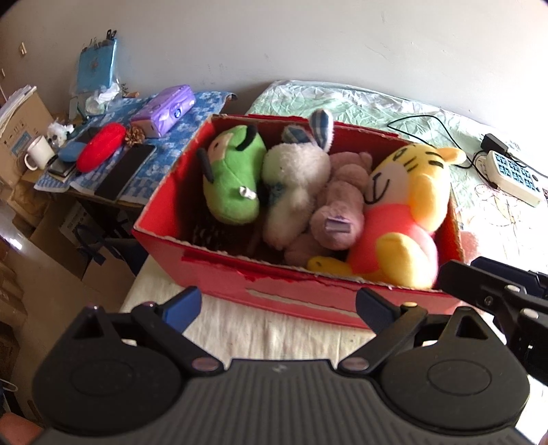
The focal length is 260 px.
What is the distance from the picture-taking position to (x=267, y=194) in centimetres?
28.4

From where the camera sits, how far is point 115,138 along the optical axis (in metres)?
0.492

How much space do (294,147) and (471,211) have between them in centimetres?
34.7

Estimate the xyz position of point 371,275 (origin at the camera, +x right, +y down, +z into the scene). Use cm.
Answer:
(7.2, 3.9, 19.6)

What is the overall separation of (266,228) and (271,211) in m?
0.018

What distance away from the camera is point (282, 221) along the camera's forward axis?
254mm

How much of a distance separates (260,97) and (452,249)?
0.565 m

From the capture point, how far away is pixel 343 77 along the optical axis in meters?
0.586

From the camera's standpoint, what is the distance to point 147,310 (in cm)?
8.6

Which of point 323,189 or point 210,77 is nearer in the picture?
point 323,189

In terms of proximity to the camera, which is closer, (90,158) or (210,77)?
(90,158)

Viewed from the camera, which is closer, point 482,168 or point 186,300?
point 186,300

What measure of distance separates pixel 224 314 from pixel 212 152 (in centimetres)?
19.2

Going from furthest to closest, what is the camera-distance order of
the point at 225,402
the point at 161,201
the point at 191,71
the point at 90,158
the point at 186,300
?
1. the point at 191,71
2. the point at 90,158
3. the point at 161,201
4. the point at 186,300
5. the point at 225,402

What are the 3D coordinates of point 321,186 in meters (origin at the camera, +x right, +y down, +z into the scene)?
(0.040, -0.043, 0.261)

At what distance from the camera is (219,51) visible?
601 millimetres

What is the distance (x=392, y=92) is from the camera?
1.879 feet

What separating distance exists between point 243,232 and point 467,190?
417 mm

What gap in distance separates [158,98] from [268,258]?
0.519m

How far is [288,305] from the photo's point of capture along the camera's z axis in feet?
0.840

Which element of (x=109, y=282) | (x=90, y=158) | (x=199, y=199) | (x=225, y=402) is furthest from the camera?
(x=109, y=282)

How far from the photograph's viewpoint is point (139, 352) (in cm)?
5.7

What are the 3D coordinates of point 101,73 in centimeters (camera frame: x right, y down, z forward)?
(-63.7, -54.4, 60.2)
